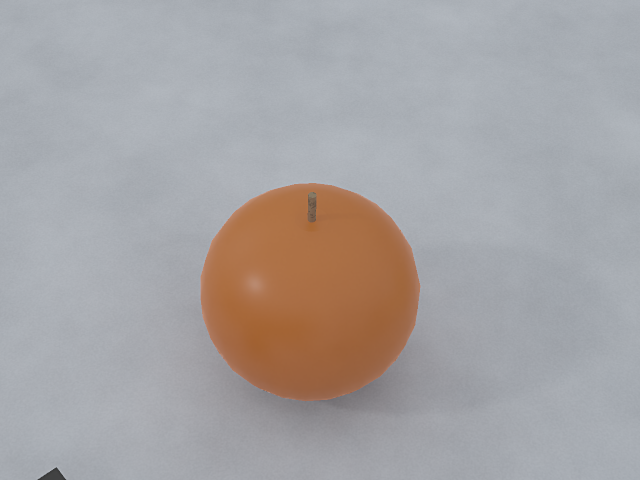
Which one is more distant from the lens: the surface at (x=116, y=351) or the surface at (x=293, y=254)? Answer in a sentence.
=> Seen from the camera, of the surface at (x=116, y=351) and the surface at (x=293, y=254) the further one is the surface at (x=116, y=351).
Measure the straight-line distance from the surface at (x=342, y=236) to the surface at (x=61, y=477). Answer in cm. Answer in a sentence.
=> The vector from the surface at (x=342, y=236) to the surface at (x=61, y=477) has a length of 10.6 centimetres.
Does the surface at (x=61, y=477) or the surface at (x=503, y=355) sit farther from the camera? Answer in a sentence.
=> Checking the surface at (x=61, y=477) against the surface at (x=503, y=355), the farther from the camera turns out to be the surface at (x=503, y=355).
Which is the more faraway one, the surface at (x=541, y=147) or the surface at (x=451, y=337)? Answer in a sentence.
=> Of the surface at (x=541, y=147) and the surface at (x=451, y=337), the more distant from the viewpoint is the surface at (x=541, y=147).
